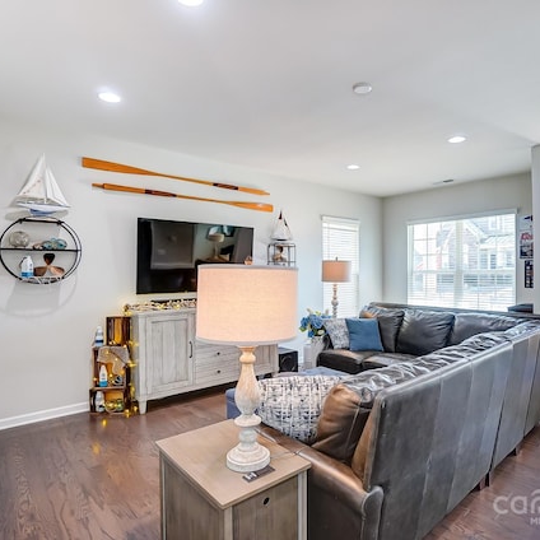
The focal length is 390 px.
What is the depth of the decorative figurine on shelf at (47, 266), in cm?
346.4
